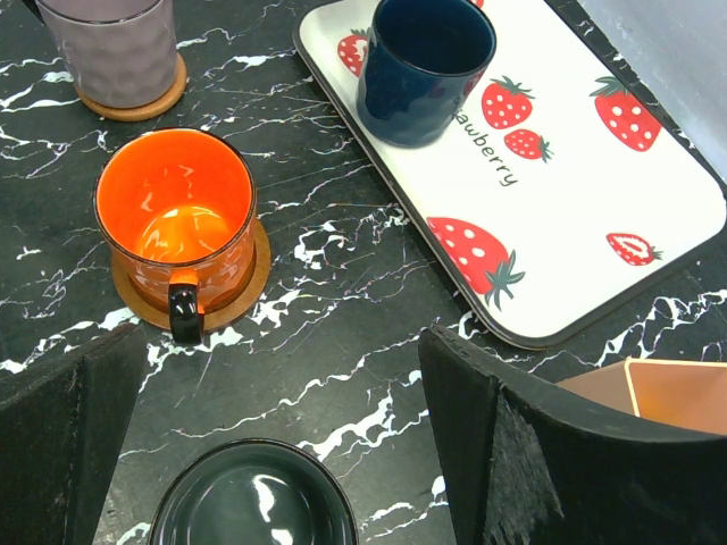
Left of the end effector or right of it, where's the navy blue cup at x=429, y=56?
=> right
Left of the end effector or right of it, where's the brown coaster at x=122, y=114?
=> left
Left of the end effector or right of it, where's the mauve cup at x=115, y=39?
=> left
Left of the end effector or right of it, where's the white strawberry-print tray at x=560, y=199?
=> right
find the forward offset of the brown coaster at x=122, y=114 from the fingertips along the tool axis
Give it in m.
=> about 0.266 metres
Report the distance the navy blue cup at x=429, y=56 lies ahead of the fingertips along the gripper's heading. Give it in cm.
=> about 30.4 centimetres
